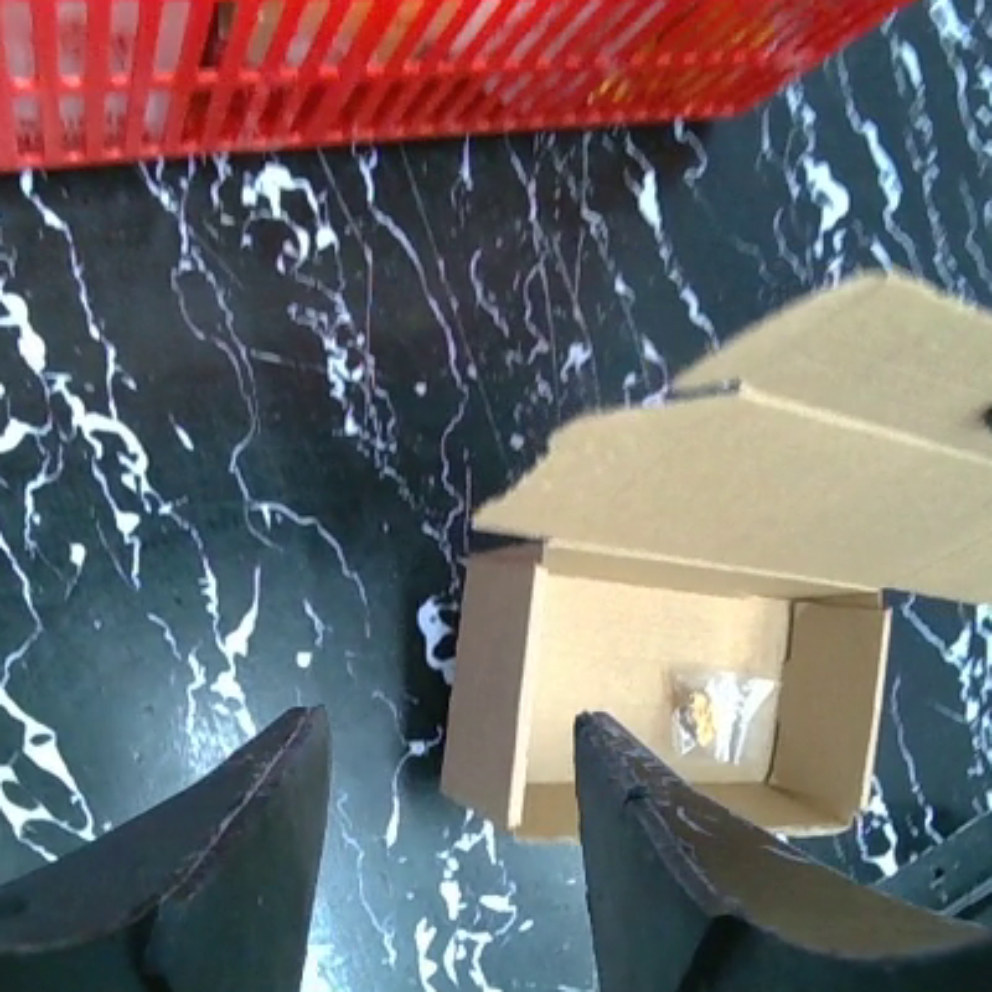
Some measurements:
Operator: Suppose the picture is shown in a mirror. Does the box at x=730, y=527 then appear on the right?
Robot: no
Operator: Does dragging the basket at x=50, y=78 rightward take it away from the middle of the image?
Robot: no
